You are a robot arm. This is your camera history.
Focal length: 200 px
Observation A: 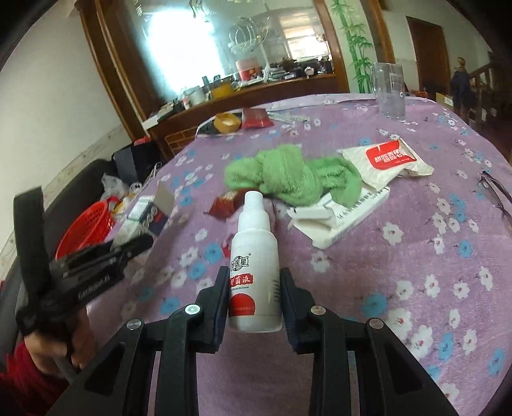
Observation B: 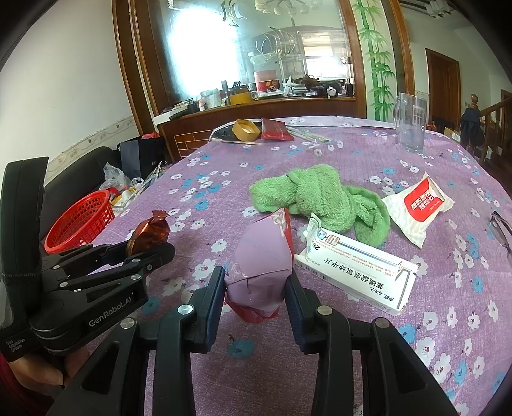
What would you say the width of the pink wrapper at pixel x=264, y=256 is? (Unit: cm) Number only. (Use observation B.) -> 3.5
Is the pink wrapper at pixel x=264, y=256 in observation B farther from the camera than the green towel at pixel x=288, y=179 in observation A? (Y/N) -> N.
